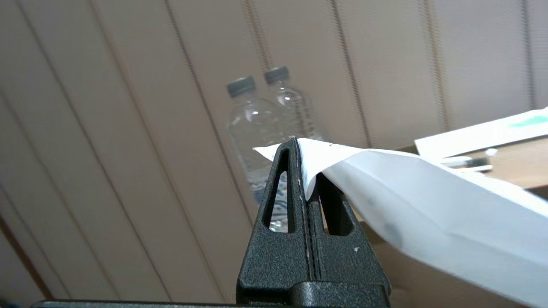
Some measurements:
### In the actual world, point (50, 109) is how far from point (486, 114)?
29.9 inches

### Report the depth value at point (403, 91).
17.0 inches

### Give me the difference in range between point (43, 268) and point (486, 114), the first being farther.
8.9 inches

